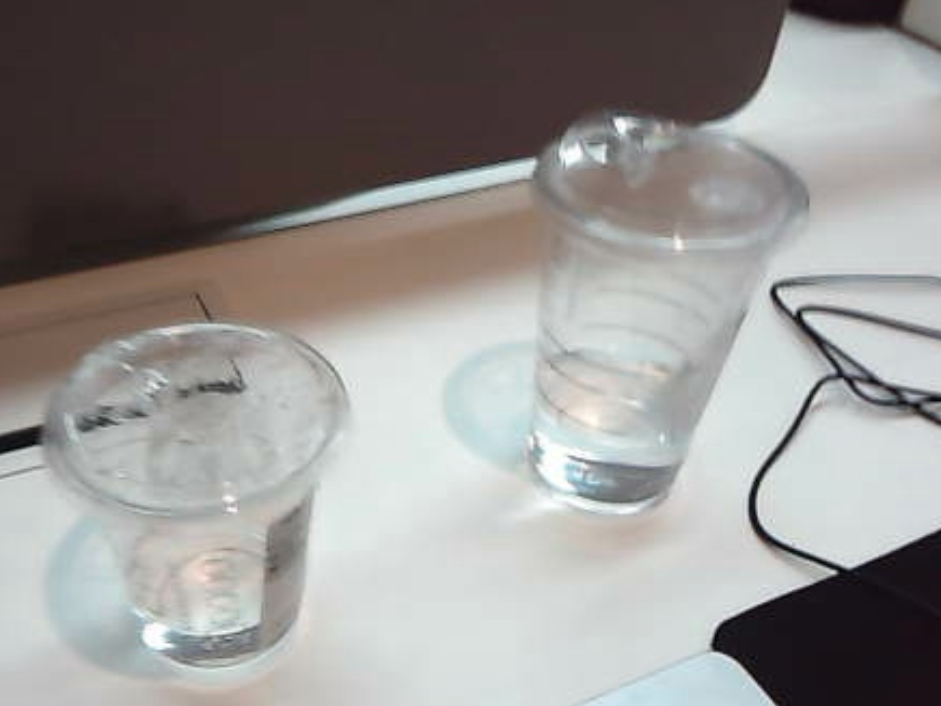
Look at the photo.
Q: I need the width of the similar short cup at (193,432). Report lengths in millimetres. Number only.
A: 83
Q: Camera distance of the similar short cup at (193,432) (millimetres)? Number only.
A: 300
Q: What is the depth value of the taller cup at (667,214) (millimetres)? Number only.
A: 335
